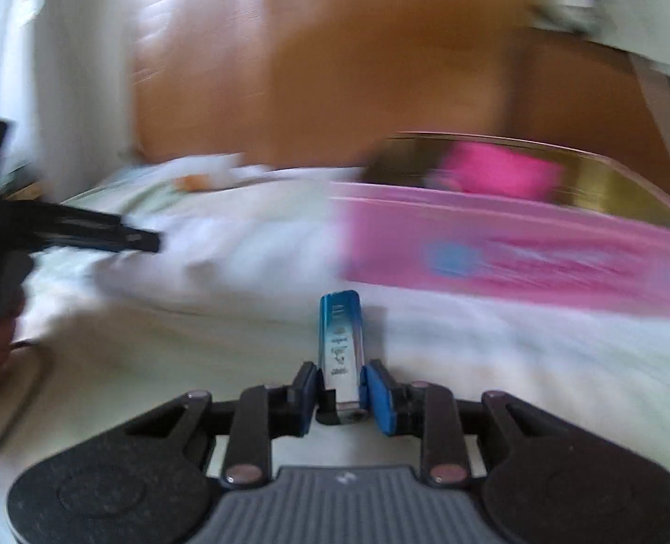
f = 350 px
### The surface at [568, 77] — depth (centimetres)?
Close to 34.2cm.

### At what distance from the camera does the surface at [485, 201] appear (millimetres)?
Maybe 194mm.

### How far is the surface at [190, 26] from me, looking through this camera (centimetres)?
Maybe 46.1cm.

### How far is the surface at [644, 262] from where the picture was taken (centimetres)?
Looks like 17.2cm.

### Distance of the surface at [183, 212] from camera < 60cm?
yep

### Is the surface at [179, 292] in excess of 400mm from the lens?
nope

